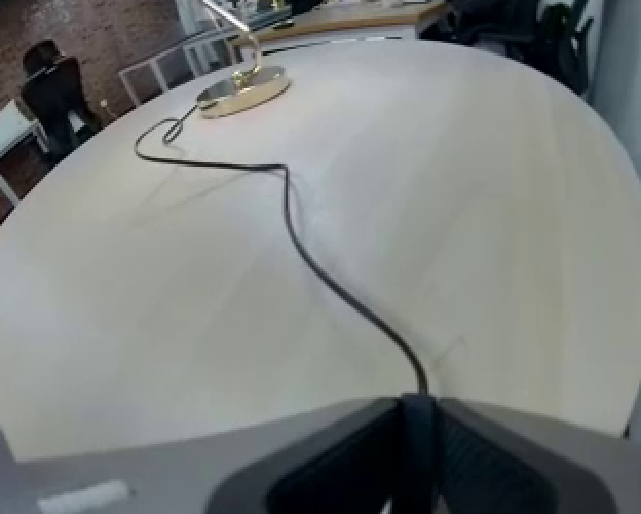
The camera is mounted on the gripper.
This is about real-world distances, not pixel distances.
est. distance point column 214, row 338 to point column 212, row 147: 0.281 m.
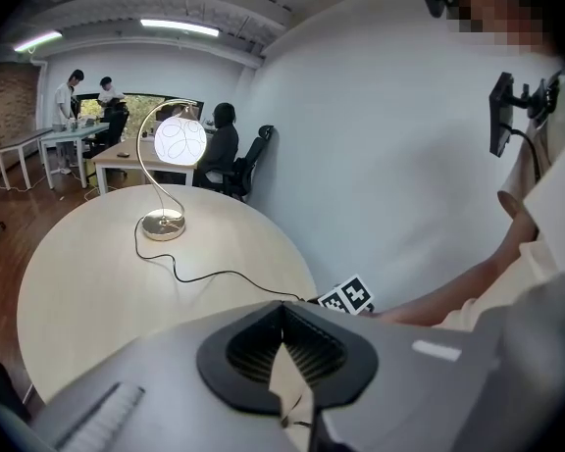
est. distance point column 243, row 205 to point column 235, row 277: 0.444 m.
